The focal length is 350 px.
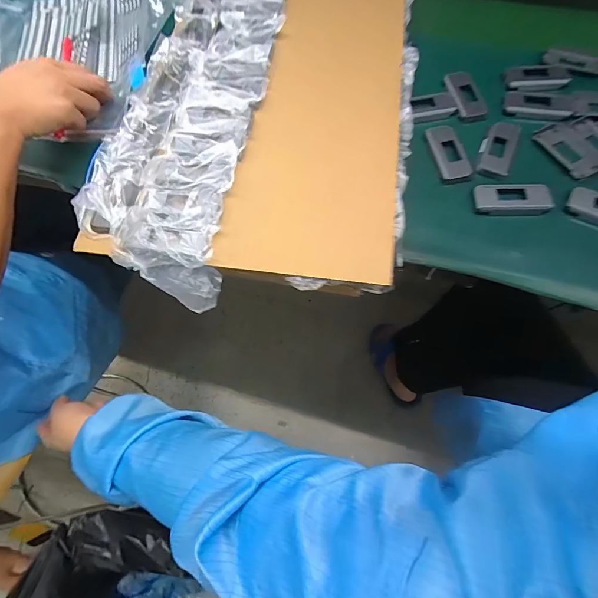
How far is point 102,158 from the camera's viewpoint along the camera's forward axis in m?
0.36

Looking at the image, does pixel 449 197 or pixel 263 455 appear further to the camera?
pixel 449 197

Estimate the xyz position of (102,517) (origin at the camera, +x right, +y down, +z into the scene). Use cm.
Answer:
(-21.4, 23.8, 38.8)

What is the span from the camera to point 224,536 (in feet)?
0.87

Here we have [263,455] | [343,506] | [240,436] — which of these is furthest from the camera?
[240,436]

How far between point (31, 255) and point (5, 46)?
0.31m

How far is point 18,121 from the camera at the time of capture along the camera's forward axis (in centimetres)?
35.5

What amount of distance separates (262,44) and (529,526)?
1.637 ft

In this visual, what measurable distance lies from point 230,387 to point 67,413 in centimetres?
59.4

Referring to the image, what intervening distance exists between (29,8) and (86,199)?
0.45 m

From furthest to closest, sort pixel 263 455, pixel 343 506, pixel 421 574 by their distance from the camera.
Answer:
pixel 263 455, pixel 343 506, pixel 421 574

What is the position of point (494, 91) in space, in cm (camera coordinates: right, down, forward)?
(23.5, -24.9, 40.7)

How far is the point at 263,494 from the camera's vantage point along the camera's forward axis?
0.26 meters

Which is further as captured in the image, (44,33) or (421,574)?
(44,33)

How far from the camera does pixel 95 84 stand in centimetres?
40.3

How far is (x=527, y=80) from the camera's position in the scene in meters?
0.41

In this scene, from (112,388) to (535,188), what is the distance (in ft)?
3.74

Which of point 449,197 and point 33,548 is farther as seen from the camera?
point 33,548

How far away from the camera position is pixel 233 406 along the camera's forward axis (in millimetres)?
995

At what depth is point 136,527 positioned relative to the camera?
1.265 feet

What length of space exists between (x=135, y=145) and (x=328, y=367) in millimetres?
782

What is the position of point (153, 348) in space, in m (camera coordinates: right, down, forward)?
(-0.433, 0.146, 1.043)

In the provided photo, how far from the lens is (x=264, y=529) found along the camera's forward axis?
24.3 centimetres
